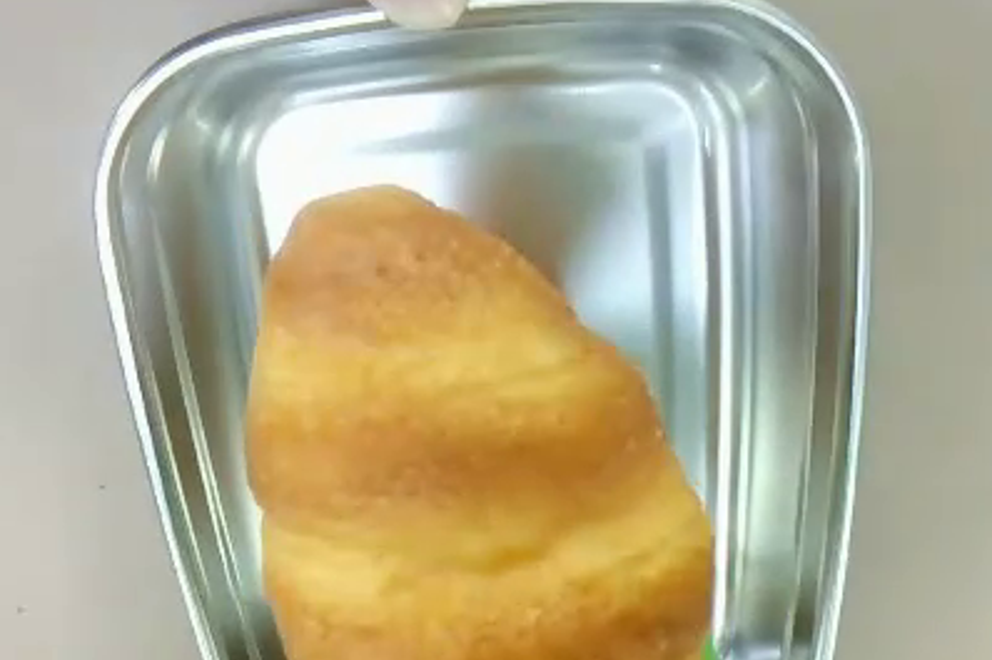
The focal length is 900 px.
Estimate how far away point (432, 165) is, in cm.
18.3
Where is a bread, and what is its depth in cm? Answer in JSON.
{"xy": [487, 534], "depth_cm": 9.5}
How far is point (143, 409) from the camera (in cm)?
14.8
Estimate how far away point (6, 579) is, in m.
0.225
